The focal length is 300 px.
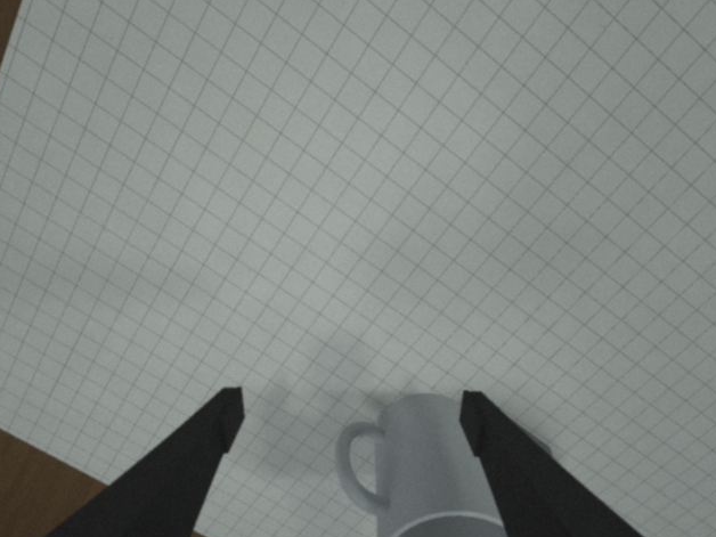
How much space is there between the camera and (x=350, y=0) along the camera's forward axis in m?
0.181

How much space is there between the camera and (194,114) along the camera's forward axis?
0.654 feet

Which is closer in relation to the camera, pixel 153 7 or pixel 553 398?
pixel 153 7

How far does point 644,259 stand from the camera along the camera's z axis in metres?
0.215

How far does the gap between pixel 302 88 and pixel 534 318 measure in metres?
0.228

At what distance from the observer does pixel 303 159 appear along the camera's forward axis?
0.204 metres

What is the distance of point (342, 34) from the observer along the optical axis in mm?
186

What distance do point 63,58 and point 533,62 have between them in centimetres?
29.4

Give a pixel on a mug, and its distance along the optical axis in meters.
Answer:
(422, 476), 0.180 meters

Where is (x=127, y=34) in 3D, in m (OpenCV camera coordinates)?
(-0.144, -0.145, 0.189)

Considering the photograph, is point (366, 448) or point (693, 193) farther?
point (366, 448)

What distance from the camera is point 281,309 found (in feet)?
0.764

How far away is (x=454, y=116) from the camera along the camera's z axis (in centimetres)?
19.5

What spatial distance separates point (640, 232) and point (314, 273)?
0.228 m

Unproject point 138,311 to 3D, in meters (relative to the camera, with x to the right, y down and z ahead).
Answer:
(-0.172, 0.034, 0.237)

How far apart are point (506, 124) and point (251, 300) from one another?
0.702 feet

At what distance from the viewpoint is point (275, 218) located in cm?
21.5

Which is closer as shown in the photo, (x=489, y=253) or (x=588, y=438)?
(x=489, y=253)
